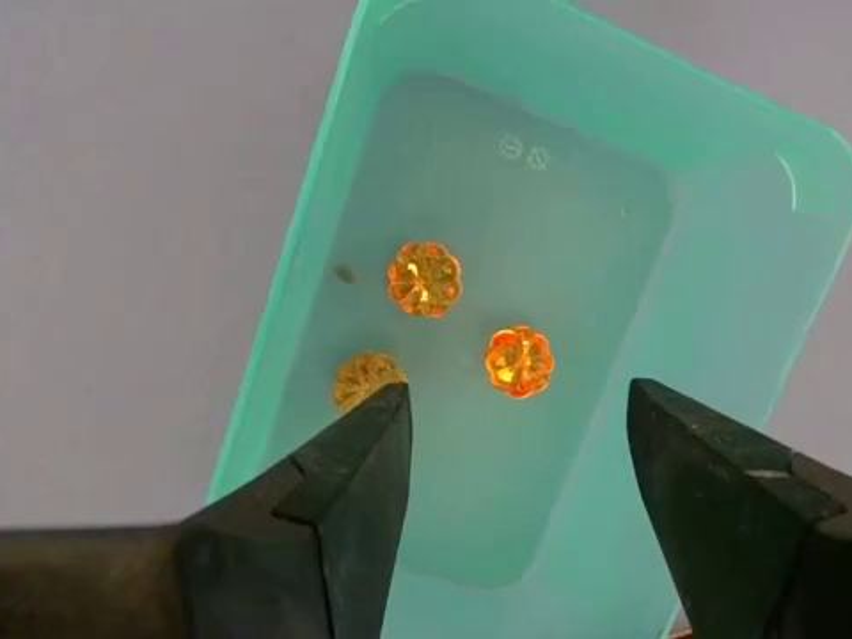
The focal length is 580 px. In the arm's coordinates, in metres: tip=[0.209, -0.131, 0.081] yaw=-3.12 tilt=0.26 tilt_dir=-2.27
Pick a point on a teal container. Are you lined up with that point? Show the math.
Teal container: pixel (639, 203)
Spot straight below the gripper: (451, 335)
Error right in the picture ≈ 0.064 m
Error up in the picture ≈ 0.044 m
Picture right, in the arm's axes = (cos(yaw), sin(yaw)) = (cos(-3.12), sin(-3.12)) = (-1.000, -0.022)
Picture up, in the arm's axes = (-sin(yaw), cos(yaw)) = (0.022, -1.000)
Move = error right × picture right + error up × picture up = 0.064 × (-1.000, -0.022) + 0.044 × (0.022, -1.000) = (-0.063, -0.045) m
Target = tip + move = (0.209, -0.131) + (-0.063, -0.045) = (0.146, -0.176) m
Distance to move = √((-0.063)² + (-0.045)²) = 0.077 m
Lined up (within 0.02 m)? 0.077 ≥ 0.02, so no
